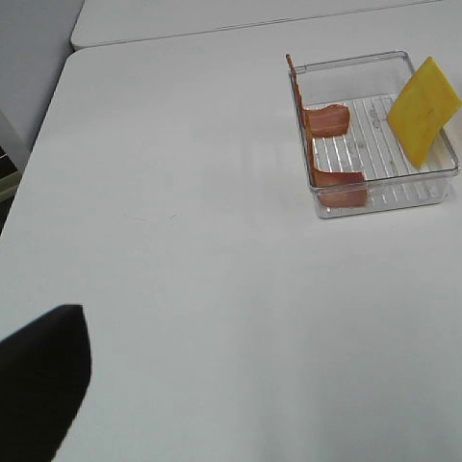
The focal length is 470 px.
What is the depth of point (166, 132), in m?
0.561
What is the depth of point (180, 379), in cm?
36.7
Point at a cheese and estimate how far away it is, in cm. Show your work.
Location: (427, 101)
Edge pixels: (401, 144), (445, 77)
Size in the image = √((445 − 401)² + (144 − 77)²) = 80 px
Physical size ≈ 7.8 cm
Distance = focal length × physical size / size in the image = 470 × 7.8 / 80 = 45.8 cm
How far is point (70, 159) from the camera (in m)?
0.546
